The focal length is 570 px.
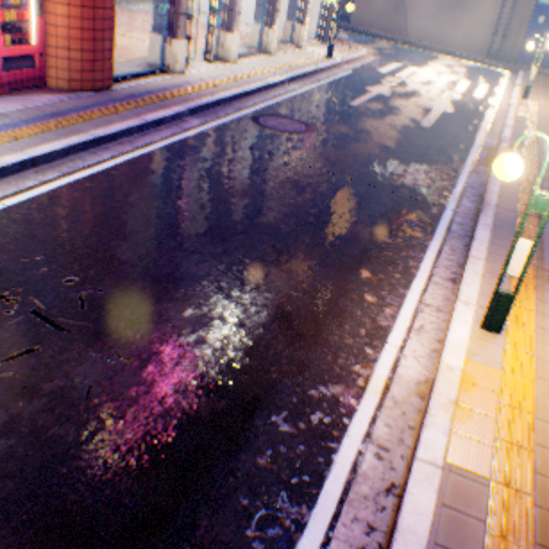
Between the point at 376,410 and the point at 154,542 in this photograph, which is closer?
the point at 154,542

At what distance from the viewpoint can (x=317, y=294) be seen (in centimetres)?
679

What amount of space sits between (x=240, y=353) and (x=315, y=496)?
1.71 m

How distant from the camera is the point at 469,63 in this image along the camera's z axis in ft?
94.0

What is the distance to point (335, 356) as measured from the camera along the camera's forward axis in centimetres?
581

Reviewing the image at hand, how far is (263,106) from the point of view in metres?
13.9

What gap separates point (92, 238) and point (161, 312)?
67.3 inches

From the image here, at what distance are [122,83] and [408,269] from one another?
835 centimetres

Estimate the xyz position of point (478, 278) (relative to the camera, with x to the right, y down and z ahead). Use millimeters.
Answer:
(2704, 39, 7305)

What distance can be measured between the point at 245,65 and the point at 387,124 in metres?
5.03

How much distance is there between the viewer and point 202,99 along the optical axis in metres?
12.7

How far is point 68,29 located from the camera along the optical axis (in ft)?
35.8

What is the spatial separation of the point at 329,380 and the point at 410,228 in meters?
4.17

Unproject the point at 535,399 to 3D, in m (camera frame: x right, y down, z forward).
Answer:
(2.51, 1.19, 5.31)

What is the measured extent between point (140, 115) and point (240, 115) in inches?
105

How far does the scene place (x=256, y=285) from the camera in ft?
22.2

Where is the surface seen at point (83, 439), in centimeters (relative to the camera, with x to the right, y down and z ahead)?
(-141, 123, 453)

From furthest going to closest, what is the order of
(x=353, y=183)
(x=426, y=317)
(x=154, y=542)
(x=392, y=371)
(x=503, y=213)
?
(x=353, y=183), (x=503, y=213), (x=426, y=317), (x=392, y=371), (x=154, y=542)

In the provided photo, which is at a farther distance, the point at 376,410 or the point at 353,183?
the point at 353,183

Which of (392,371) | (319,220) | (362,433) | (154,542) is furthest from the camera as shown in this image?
(319,220)

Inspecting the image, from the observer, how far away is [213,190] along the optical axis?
354 inches

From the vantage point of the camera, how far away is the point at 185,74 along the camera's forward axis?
14.5 m

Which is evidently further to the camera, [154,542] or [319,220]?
[319,220]
